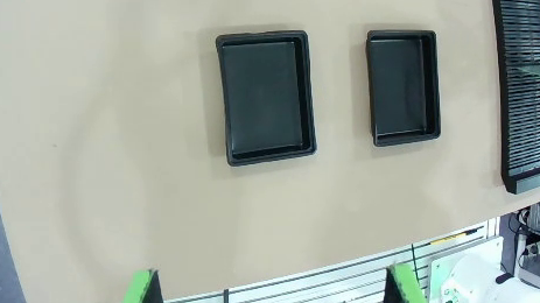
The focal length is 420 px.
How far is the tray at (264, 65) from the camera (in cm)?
62.0
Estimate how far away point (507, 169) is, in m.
0.784
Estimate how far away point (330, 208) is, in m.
0.701
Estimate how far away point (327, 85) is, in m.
0.665
